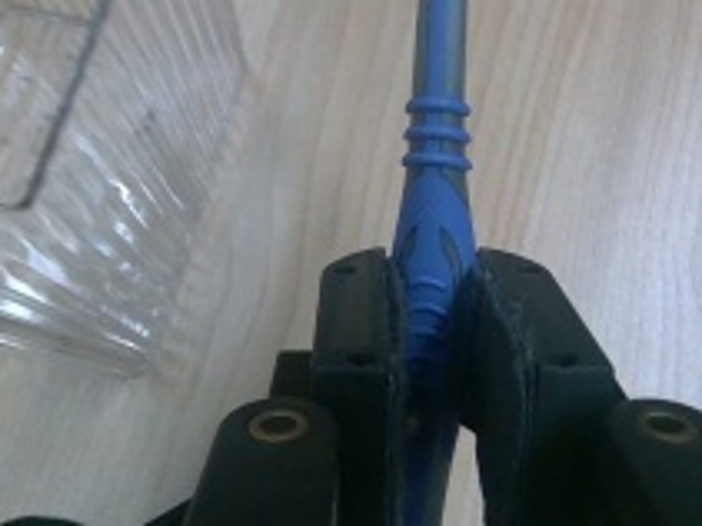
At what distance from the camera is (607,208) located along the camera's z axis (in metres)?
0.196

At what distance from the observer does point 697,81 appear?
205 millimetres

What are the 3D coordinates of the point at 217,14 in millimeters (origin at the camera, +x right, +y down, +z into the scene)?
(-32, -59, 175)

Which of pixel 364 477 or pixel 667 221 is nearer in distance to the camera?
pixel 364 477

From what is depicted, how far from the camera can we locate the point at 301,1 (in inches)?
8.57

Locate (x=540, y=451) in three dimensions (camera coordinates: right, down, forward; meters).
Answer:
(0.021, 0.020, 0.077)

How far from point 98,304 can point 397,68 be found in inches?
4.36

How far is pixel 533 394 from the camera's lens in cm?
7.7

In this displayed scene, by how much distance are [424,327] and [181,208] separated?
0.100 metres

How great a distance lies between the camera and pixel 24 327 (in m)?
0.121

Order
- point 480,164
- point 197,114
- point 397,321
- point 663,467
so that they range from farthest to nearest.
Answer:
point 480,164 → point 197,114 → point 397,321 → point 663,467

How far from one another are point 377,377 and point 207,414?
0.118m

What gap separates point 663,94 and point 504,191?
0.055 m

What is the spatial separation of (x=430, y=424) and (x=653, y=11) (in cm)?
16.6

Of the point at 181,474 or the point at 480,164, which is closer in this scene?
the point at 181,474

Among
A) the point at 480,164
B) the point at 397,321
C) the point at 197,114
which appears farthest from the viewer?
the point at 480,164

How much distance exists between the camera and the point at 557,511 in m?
0.078

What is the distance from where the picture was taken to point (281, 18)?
0.709 ft

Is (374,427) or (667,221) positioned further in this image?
(667,221)

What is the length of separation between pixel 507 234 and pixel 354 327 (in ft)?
0.385

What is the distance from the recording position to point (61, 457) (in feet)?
0.600

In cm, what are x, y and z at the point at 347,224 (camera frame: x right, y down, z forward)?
(-0.1, -1.0, 19.7)

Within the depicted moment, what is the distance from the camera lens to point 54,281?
0.414 ft
